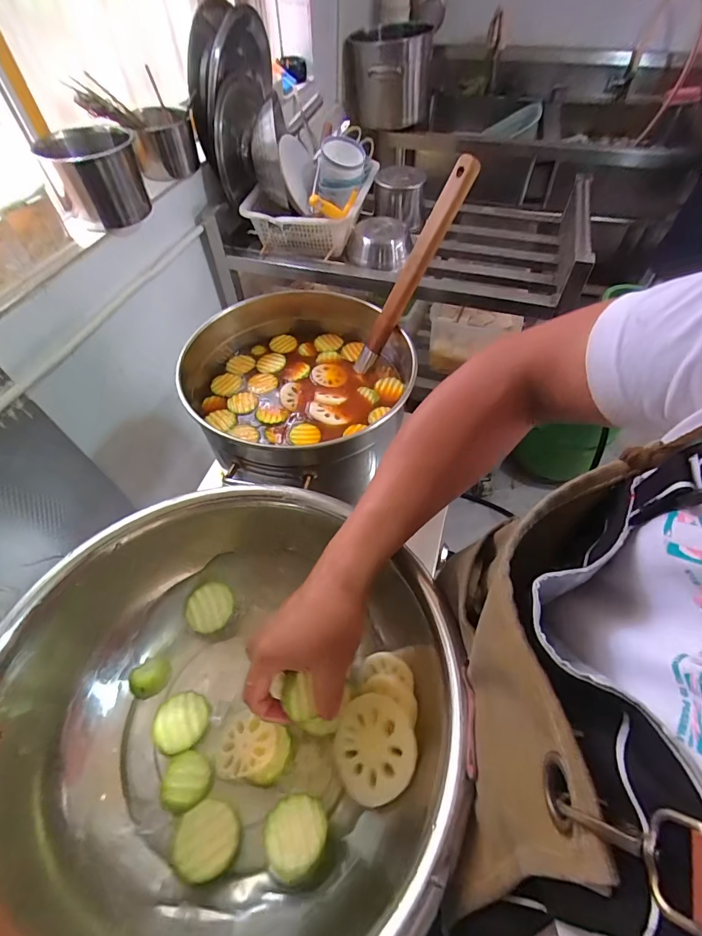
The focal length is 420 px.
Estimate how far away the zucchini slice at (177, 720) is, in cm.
38.1
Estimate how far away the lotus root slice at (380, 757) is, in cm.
34.6
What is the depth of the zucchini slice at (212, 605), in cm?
44.7
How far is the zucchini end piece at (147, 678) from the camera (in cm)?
41.0
